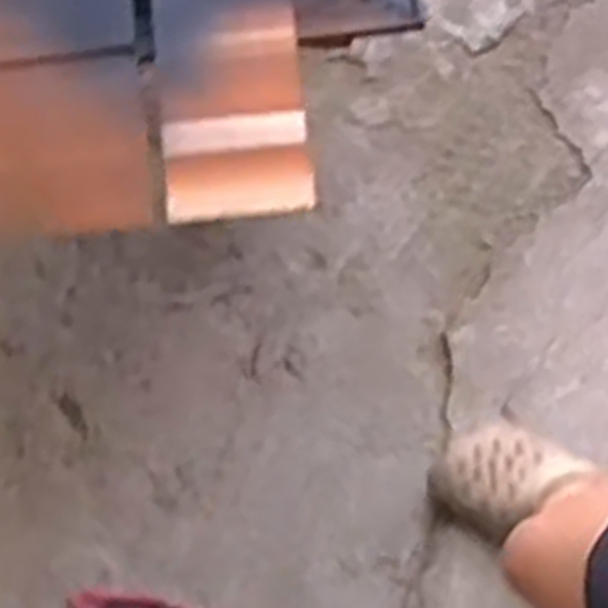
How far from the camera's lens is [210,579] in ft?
4.37

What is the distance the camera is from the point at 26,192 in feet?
3.12

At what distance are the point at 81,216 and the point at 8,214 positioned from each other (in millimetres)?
55

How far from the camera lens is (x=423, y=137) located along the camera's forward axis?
1467 mm

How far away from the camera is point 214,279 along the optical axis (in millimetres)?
1431

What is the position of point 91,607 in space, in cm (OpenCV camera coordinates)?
(-20.5, 29.0, 124.5)

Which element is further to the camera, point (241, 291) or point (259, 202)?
point (241, 291)

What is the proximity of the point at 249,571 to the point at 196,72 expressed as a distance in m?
0.58

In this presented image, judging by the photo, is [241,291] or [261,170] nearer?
[261,170]

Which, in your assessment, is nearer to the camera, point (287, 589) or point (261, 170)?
point (261, 170)

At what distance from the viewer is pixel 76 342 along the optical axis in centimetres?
140.2

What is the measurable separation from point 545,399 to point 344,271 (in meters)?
0.27

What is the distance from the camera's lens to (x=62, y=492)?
4.485 ft

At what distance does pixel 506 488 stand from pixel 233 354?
334mm

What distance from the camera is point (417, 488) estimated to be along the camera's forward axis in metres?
1.39

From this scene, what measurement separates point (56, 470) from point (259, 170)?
54.6cm

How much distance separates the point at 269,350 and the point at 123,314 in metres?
0.17

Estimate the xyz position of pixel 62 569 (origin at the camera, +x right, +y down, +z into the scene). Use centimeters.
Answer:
(-25.3, 27.5, 134.6)

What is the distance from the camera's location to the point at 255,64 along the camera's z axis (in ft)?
3.27

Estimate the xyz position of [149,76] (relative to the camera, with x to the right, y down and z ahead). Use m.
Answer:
(-0.124, -0.182, 0.976)

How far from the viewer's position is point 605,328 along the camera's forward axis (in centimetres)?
140.8
